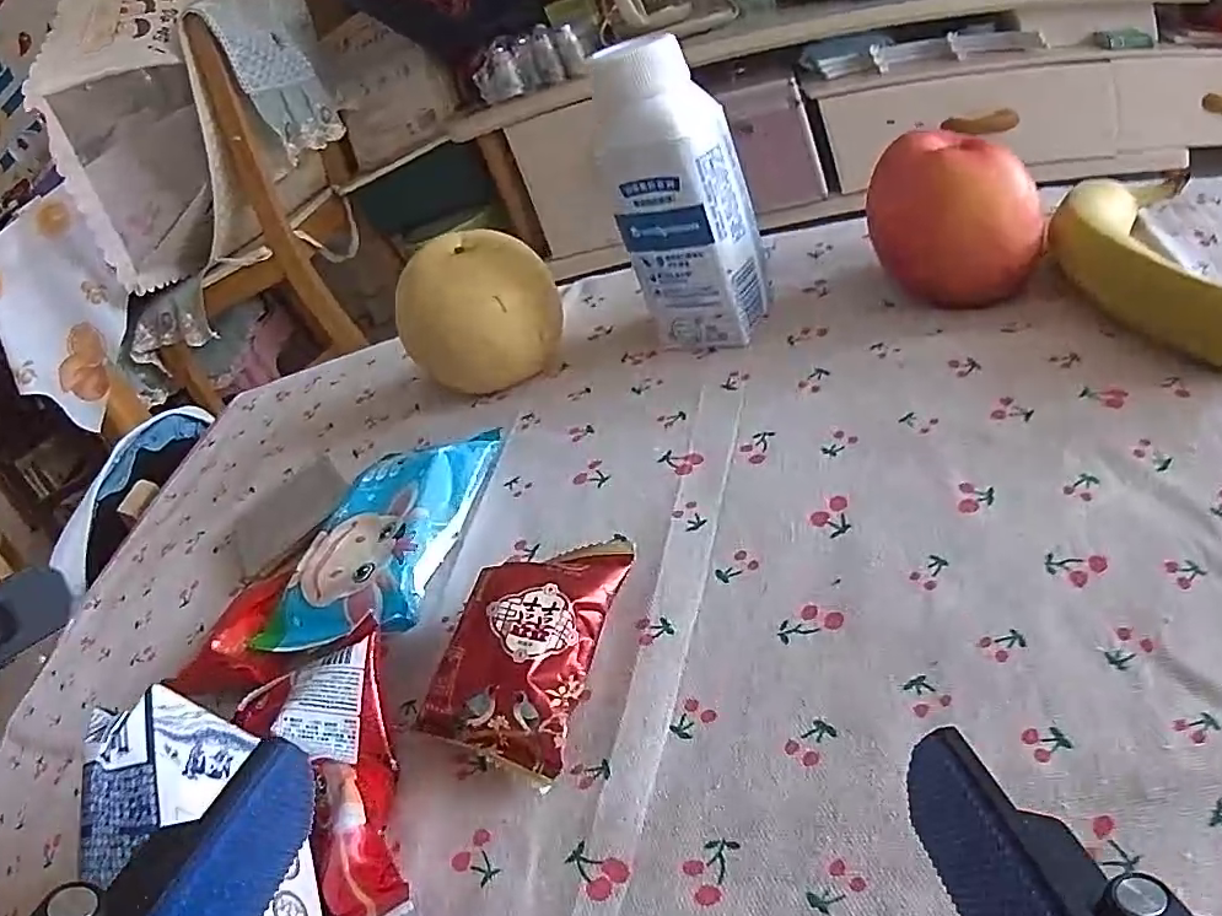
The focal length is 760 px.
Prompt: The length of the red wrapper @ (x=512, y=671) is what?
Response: close to 0.060 m

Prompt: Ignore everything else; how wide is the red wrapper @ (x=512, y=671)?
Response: Approximately 0.039 m.

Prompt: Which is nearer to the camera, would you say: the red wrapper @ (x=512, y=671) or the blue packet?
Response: Pretty sure it's the red wrapper.

